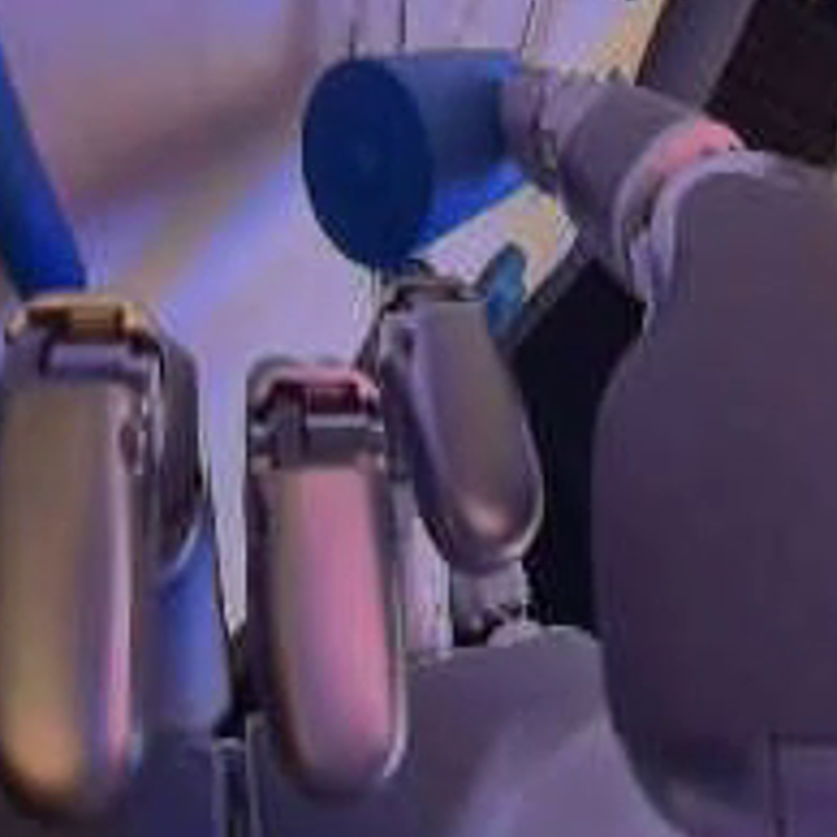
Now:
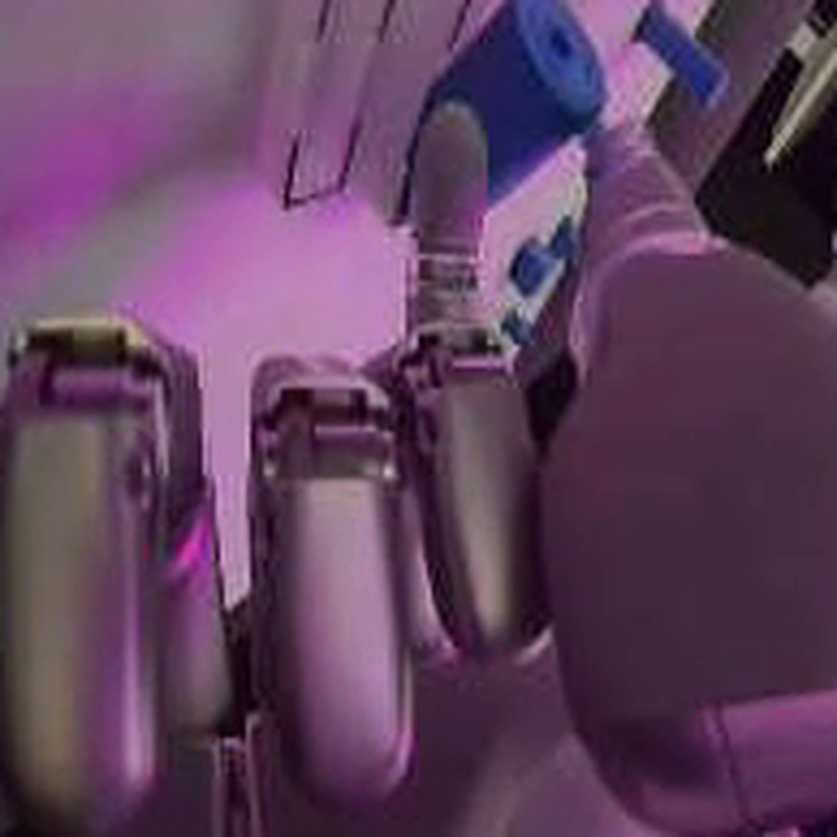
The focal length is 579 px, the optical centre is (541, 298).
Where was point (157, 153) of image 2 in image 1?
[229, 57]
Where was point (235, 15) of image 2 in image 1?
out of view
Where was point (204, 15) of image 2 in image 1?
out of view
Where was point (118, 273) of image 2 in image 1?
[206, 179]
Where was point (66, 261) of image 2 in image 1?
[159, 175]
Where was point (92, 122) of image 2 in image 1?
[169, 41]
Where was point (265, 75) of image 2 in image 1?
out of view
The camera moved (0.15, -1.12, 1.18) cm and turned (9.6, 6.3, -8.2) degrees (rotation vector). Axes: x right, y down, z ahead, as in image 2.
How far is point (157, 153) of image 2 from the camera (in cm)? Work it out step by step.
In image 1: (229, 57)
Lens distortion: too large to triangulate
Estimated depth ≈ 10.4 cm
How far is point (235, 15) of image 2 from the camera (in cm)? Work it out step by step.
In image 1: out of view, so can't triangulate
Estimated depth ≈ 10.1 cm
